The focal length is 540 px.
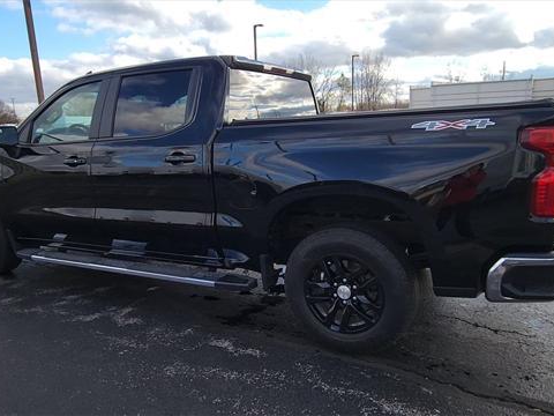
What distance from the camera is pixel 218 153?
151 inches

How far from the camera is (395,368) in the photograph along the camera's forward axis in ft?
11.4

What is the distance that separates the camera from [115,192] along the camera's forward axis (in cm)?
440

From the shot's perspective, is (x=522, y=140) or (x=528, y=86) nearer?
(x=522, y=140)

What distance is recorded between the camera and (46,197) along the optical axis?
4.86 metres

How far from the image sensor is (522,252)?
3.10 meters

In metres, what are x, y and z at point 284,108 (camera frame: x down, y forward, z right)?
(-0.95, 5.15, 0.07)

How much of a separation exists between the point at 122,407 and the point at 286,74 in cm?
331

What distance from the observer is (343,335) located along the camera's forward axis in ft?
11.9

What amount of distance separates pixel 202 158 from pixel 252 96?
86 cm

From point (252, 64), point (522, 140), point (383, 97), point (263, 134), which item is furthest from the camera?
point (383, 97)

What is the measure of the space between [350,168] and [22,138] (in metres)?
3.34

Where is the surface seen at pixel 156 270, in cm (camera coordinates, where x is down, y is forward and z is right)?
(49, 417, -93)

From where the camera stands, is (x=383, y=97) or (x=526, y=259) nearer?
(x=526, y=259)

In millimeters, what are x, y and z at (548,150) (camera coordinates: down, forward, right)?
(-309, 2964, 1471)

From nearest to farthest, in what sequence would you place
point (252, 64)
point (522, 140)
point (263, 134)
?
point (522, 140), point (263, 134), point (252, 64)

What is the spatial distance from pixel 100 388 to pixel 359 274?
1.75 metres

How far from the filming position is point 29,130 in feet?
16.5

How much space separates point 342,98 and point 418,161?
147 feet

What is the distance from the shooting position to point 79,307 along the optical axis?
4686mm

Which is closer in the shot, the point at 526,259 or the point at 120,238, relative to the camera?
the point at 526,259

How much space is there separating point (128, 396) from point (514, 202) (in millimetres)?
2467

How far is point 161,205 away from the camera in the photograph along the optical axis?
4.17 metres
